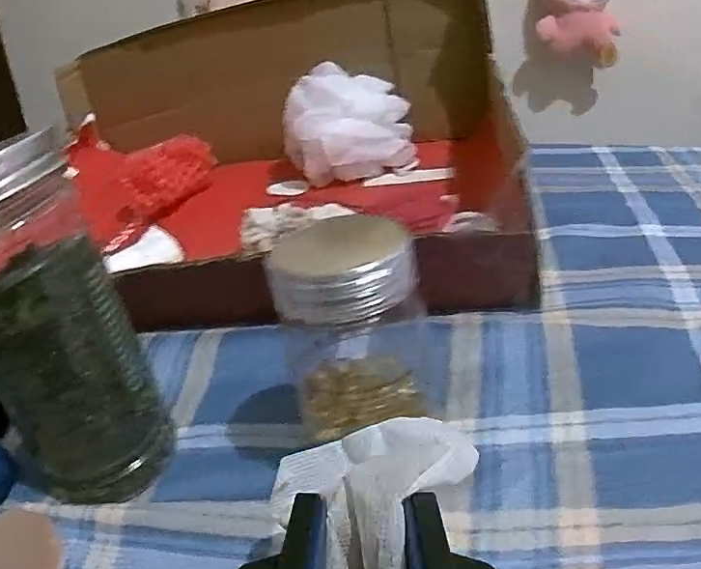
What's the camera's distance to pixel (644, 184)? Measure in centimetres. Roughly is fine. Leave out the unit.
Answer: 36
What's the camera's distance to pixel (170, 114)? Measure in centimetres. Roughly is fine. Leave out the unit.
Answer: 50
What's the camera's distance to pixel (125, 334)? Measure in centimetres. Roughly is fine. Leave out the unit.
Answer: 19
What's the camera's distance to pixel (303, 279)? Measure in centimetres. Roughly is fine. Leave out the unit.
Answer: 15
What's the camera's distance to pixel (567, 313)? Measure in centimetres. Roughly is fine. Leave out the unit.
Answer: 25
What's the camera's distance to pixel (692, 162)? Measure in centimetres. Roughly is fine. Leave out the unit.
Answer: 39
